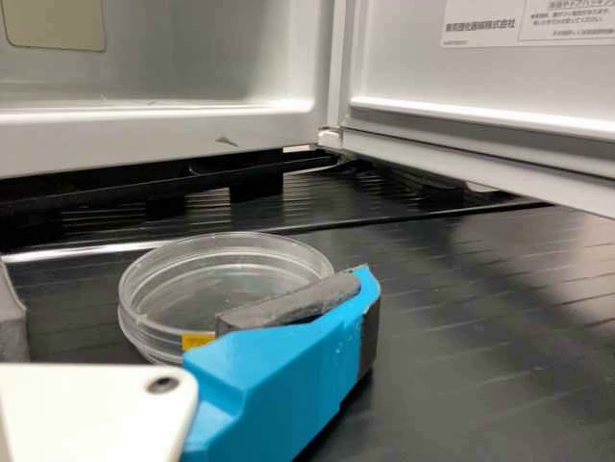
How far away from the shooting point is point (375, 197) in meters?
0.387

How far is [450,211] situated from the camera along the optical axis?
0.354m

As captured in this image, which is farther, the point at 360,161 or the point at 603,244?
the point at 360,161

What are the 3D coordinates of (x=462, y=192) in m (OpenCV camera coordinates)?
(0.151, -0.033, 0.414)

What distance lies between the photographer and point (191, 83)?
21.89 inches

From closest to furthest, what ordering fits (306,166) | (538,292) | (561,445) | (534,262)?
(561,445), (538,292), (534,262), (306,166)

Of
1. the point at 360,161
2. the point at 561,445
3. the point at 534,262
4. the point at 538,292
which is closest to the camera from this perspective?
the point at 561,445

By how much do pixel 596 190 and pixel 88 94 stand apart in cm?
52.9

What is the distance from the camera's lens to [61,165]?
0.268m

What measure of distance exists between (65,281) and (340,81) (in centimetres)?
27.7

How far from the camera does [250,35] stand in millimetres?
455

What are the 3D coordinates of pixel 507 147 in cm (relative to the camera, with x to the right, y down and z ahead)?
(12.2, -4.8, 26.0)

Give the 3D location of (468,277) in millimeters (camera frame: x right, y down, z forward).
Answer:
(90, 28, 239)

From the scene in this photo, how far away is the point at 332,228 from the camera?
12.43 inches

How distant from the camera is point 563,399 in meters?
0.150

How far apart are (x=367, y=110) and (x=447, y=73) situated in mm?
81

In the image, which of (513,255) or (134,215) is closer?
(513,255)

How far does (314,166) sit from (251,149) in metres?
0.072

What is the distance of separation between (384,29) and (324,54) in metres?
0.073

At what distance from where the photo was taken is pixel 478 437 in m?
0.134

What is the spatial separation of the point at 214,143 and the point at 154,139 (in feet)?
0.169

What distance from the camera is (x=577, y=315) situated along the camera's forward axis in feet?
0.671

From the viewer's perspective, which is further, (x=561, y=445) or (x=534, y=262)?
(x=534, y=262)
